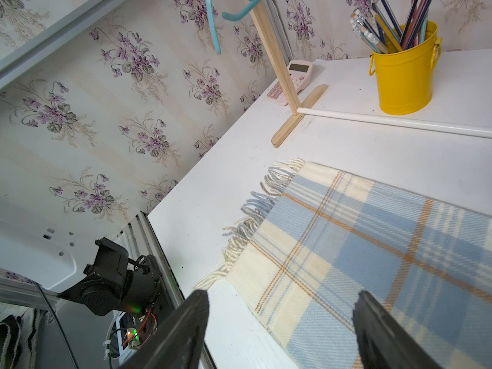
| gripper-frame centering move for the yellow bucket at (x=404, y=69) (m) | right 0.209, then up 0.092 |
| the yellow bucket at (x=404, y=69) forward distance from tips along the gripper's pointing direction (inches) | 12.8 |
